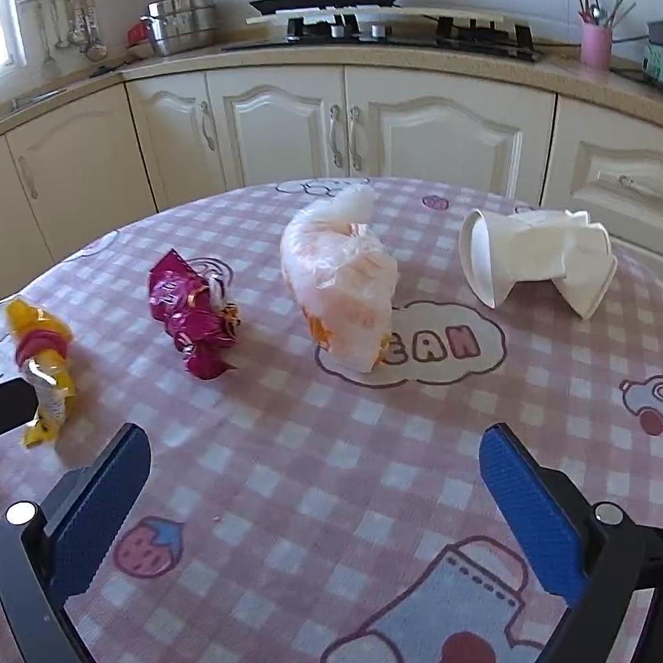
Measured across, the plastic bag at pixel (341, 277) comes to 0.047 metres.
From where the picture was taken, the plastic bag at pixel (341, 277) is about 0.168 metres away.
